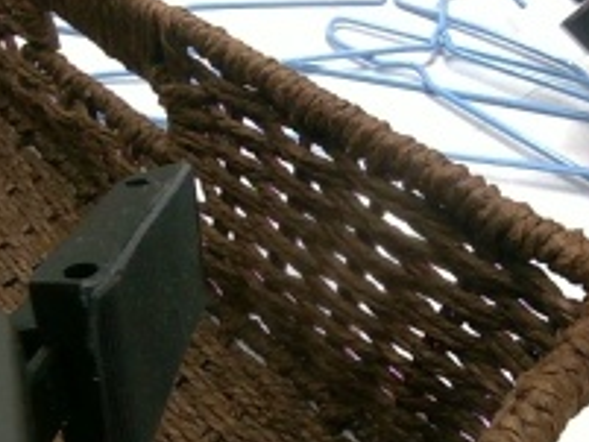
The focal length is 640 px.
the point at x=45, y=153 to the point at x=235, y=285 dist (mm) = 136
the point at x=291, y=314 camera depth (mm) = 206
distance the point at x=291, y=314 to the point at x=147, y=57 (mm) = 91
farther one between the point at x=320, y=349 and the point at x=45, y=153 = point at x=45, y=153
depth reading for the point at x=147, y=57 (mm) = 204
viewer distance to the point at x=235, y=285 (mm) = 225
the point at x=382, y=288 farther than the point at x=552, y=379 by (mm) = 69
